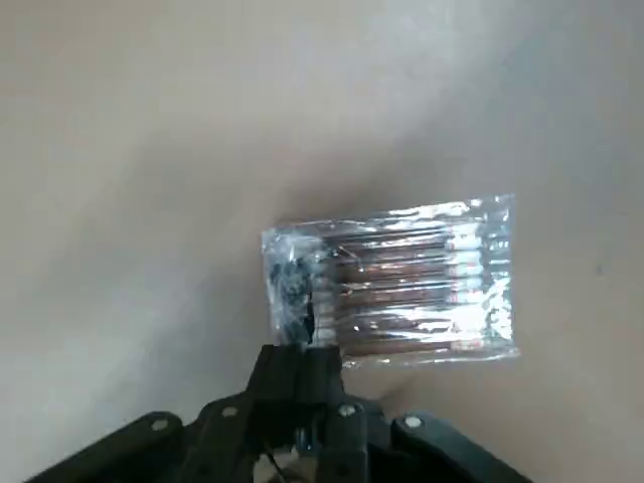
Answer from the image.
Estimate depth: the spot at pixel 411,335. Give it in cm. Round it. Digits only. 17
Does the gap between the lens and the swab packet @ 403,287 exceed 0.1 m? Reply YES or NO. YES
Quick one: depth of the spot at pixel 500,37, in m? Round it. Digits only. 0.15
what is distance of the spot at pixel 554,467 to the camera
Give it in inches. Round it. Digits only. 8
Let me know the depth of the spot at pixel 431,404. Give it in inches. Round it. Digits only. 7
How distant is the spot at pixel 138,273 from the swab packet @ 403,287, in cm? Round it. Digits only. 11
